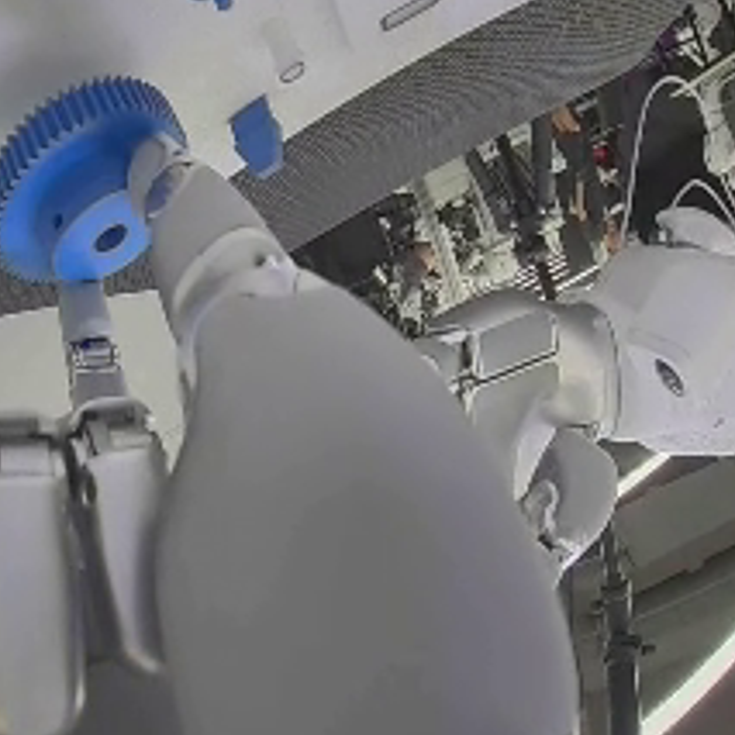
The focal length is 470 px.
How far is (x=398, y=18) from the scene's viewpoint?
0.18 meters

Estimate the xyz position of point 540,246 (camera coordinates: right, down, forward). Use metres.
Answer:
(0.284, -0.150, 0.750)

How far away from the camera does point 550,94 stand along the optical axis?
1.596 ft

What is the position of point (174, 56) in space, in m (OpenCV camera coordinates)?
(-0.058, -0.083, 0.132)

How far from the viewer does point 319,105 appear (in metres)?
0.23

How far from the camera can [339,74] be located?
0.21 m

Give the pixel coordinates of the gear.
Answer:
(81, 184)

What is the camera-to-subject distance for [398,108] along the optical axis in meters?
0.32

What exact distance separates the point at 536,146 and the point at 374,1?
619mm

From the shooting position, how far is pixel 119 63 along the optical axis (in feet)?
0.39

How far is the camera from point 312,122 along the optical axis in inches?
10.44

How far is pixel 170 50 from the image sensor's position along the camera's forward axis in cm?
12.7
